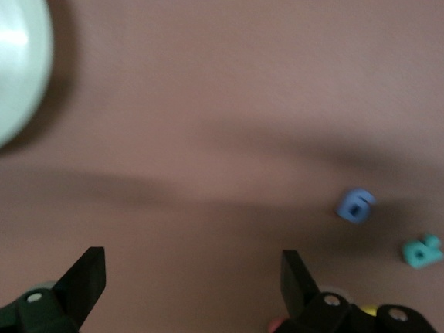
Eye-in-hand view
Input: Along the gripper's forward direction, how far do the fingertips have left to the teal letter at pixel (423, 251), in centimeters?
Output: ~13.2 centimeters
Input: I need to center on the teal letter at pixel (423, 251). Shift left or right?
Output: right
